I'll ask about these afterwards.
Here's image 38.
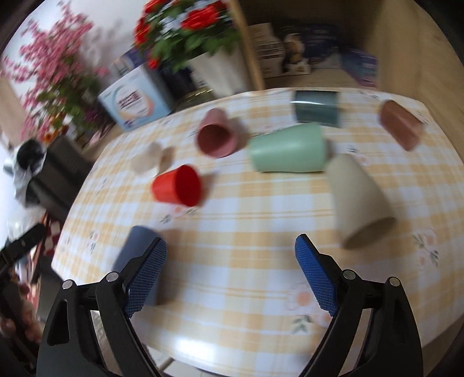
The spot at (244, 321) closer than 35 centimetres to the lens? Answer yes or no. Yes
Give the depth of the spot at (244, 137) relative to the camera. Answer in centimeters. About 34.1 centimetres
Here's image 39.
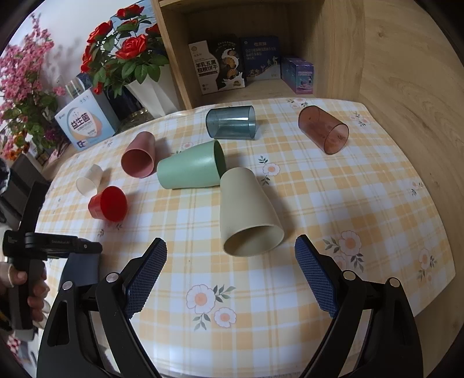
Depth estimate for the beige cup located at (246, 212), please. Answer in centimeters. About 18.3 centimetres
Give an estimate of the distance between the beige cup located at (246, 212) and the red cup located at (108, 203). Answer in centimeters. About 24.3 centimetres
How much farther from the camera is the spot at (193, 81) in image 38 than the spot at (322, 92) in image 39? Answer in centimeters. 20.9 centimetres
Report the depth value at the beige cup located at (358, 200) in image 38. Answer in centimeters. About 14.3 centimetres
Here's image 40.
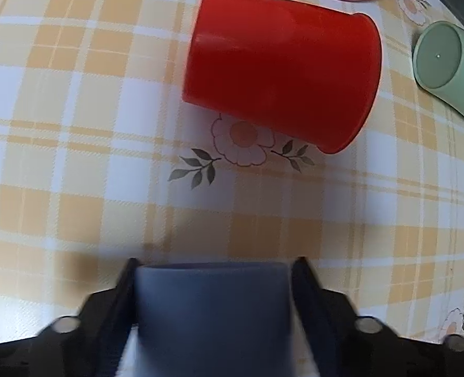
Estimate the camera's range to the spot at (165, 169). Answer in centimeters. About 13.4 centimetres
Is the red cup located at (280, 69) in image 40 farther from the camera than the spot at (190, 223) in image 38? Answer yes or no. No
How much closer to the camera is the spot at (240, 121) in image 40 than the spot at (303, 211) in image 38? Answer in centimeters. 7.2 centimetres
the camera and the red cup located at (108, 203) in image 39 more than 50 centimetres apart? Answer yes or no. No
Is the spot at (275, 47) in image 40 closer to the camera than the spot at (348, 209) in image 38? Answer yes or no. Yes
